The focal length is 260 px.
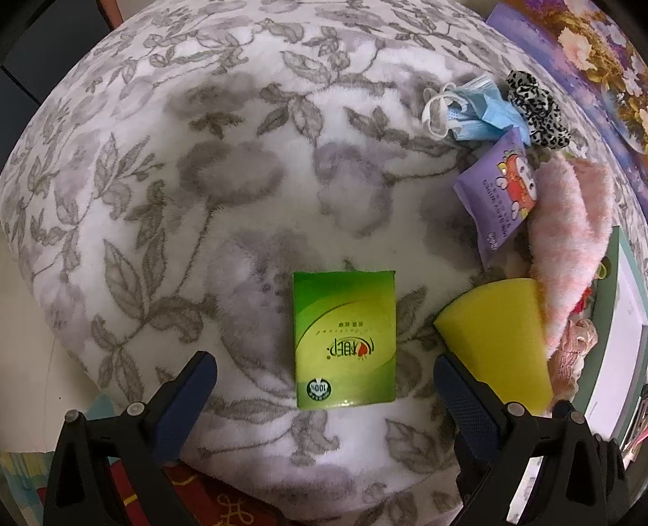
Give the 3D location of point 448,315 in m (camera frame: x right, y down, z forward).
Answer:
(0.063, 0.026, 0.119)

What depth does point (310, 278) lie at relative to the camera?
11.6 cm

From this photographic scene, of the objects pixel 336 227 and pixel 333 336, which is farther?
pixel 336 227

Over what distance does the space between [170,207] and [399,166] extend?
14.5 centimetres

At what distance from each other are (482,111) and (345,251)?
14.3 centimetres

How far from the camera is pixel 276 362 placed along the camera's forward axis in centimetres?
13.0

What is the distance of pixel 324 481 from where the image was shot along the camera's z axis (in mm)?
117

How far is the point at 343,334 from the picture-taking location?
0.111 meters

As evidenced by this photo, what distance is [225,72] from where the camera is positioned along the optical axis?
0.517 feet

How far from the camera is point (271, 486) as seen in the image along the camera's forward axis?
0.114m

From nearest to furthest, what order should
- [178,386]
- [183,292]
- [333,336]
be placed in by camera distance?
[178,386] → [333,336] → [183,292]

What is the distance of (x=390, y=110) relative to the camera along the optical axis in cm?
16.1

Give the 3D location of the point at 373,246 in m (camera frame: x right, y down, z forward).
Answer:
(0.027, -0.009, 0.144)

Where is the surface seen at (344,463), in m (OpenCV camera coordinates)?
(0.012, 0.119, 0.121)

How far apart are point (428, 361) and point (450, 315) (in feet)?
0.119

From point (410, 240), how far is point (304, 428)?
0.408 feet

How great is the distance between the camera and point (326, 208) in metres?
0.145

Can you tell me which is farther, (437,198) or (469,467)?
(437,198)

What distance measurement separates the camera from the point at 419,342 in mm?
138

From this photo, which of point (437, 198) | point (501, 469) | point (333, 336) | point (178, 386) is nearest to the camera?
point (501, 469)

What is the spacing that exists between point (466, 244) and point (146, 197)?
21.0 cm

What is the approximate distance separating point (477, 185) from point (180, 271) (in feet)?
0.576

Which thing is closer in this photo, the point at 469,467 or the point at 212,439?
the point at 469,467
